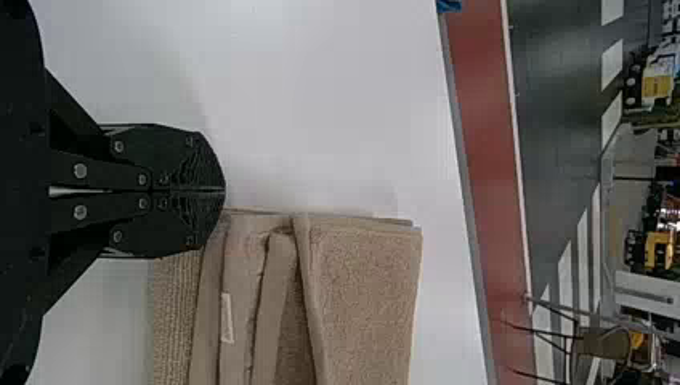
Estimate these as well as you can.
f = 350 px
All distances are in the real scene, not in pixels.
(1) For the log: distance between the spot at (562, 201) and the spot at (100, 39)? Round it. Spell it out.
Solution: four hundred seventy centimetres
(2) For the log: distance between the spot at (602, 124) and the spot at (275, 268)? Round it. Spell it out.
Solution: six hundred ninety-five centimetres
(3) For the log: distance between the spot at (570, 275) and the spot at (536, 218)? Round it. Spell it out.
Solution: one hundred seventy-seven centimetres
(4) which one closer to camera, the spot at (536, 218) or the spot at (602, 124)?
Solution: the spot at (536, 218)
(5) How far away from the viewer does the spot at (562, 201) sit? Round it. Spell it out.
Solution: four hundred two centimetres
